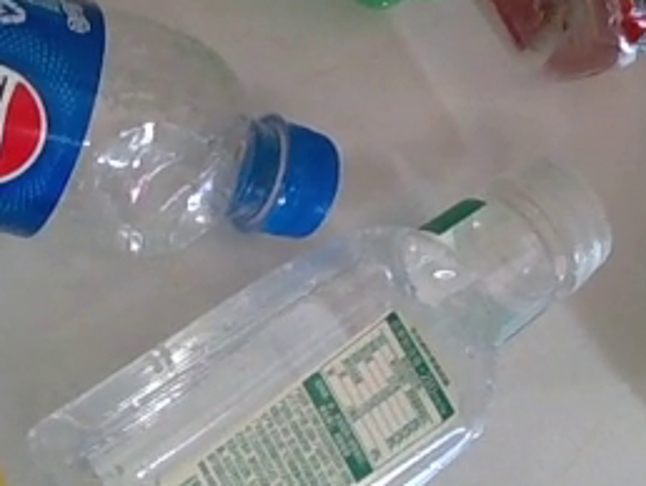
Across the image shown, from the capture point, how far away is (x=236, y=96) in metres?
0.248

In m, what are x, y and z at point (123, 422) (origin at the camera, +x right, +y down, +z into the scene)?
(-0.042, 0.038, 0.222)

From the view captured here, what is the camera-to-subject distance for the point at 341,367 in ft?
0.760

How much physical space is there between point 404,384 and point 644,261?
14.3 centimetres

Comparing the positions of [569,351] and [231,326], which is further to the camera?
[569,351]

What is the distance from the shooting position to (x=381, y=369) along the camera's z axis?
236 millimetres

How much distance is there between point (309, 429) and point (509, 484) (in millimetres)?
115

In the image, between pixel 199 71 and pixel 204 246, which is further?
pixel 204 246

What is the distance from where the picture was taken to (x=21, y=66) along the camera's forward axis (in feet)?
0.677

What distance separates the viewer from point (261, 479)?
221mm

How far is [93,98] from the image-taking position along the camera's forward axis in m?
0.214

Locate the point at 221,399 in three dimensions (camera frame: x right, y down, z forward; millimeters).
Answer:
(-21, 33, 222)

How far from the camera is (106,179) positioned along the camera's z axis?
0.220m

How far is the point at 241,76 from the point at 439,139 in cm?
6.7

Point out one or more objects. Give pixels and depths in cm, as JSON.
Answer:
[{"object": "flat bottle", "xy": [294, 434], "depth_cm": 22.5}]

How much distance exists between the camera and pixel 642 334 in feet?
1.116

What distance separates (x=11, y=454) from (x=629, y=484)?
19.9 centimetres

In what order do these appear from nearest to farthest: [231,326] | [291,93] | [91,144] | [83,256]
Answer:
[91,144]
[231,326]
[83,256]
[291,93]
